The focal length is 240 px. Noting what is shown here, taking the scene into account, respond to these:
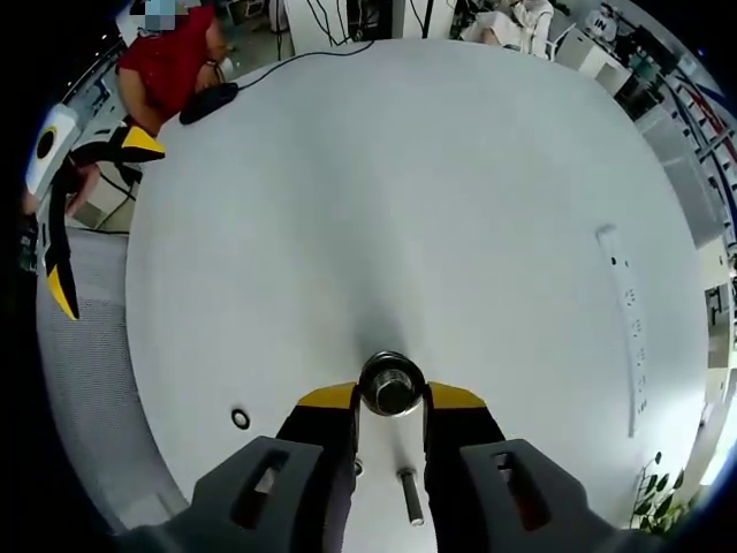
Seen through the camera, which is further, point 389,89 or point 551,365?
point 389,89

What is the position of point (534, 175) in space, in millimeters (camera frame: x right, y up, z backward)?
(171, 115, -211)

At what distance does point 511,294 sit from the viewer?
182mm

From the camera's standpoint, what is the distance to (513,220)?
19.7 centimetres

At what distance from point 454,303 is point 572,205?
7.65 inches

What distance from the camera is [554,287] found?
18.3 cm

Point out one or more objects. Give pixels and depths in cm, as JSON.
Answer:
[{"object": "large washer", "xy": [392, 386], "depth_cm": 11.2}]

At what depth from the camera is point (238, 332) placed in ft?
0.57

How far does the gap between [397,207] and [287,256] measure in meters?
0.10

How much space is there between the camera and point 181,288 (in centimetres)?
18.2

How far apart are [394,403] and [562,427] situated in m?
0.20

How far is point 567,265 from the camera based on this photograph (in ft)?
0.62

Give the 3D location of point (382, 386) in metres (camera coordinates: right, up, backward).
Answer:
(0.002, -0.052, -0.111)

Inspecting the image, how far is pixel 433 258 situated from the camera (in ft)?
0.62

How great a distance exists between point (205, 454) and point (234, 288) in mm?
173

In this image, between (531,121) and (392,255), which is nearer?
(392,255)

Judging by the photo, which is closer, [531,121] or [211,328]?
[211,328]

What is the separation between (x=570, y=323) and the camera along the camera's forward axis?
0.18m
